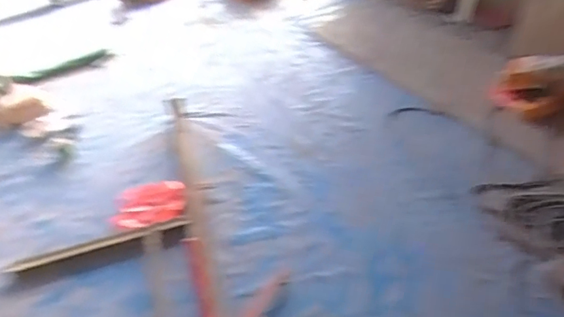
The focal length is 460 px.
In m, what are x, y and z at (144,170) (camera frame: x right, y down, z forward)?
(-0.605, 0.055, 2.026)

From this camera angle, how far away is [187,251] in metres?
1.65

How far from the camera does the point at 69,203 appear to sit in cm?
197.7

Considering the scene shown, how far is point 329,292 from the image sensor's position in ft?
5.02

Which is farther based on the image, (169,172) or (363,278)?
(169,172)

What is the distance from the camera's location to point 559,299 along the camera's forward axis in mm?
1422

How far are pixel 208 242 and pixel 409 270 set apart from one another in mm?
717

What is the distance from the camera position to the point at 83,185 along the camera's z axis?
2.02 meters

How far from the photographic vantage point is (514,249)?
1.60 metres

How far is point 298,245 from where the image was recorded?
65.60 inches

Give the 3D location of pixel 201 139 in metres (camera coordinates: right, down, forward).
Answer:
(-0.366, -0.085, 2.110)

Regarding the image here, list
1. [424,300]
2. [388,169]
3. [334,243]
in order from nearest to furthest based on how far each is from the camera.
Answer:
[424,300] < [334,243] < [388,169]

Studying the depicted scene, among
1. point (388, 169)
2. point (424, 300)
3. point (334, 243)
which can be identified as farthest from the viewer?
point (388, 169)

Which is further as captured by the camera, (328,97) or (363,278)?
(328,97)

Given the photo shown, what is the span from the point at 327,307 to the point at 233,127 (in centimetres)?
96.9

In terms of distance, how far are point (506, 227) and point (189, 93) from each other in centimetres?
147.7

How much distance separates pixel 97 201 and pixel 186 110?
57.6 centimetres

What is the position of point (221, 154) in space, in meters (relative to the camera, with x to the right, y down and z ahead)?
(-0.268, -0.016, 2.045)

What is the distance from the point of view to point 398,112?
2125 mm

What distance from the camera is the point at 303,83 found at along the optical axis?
7.631ft

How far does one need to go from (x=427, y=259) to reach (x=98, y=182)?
140.5cm

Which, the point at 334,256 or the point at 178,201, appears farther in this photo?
the point at 178,201

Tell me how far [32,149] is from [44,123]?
0.21 m
